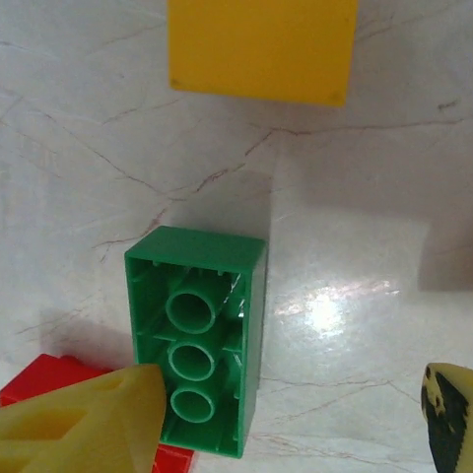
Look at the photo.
Prompt: If the rule is 'grab the yellow-orange lego located at (276, 49) unless it is farther from the camera than the green brick located at (195, 283)', should the yellow-orange lego located at (276, 49) be grabbed?
Response: Yes

Prompt: With a barrier placed midway between the yellow-orange lego located at (276, 49) and the green brick located at (195, 283), which side of it in the image, right or left, would the arm reach to grab the yellow-orange lego located at (276, 49)?
Response: Right

Prompt: If depth keying removed only the more distant of the green brick located at (195, 283) and the yellow-orange lego located at (276, 49), would the yellow-orange lego located at (276, 49) disappear from the picture?
Response: No

Prompt: Looking at a see-through print of this image from the printed side, is the yellow-orange lego located at (276, 49) to the left or right of the green brick located at (195, 283)?
Response: Right

